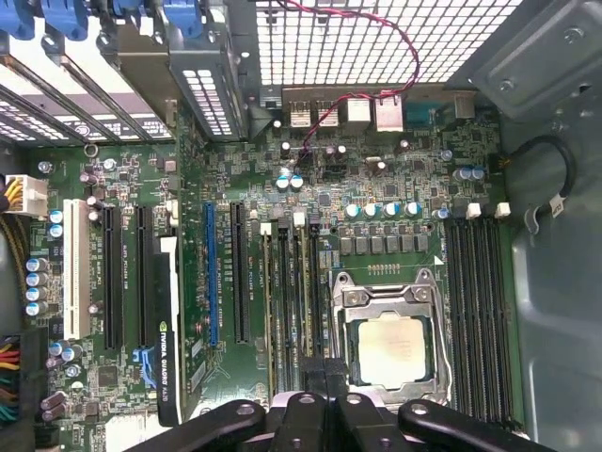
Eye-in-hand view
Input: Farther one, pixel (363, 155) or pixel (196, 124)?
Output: pixel (363, 155)
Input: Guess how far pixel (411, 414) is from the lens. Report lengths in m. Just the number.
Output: 0.106
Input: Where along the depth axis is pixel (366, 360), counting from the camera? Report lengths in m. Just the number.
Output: 0.238
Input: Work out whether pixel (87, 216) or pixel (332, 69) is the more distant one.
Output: pixel (87, 216)
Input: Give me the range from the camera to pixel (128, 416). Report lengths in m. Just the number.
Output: 0.230
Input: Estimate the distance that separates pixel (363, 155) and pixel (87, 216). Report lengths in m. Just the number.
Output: 0.186
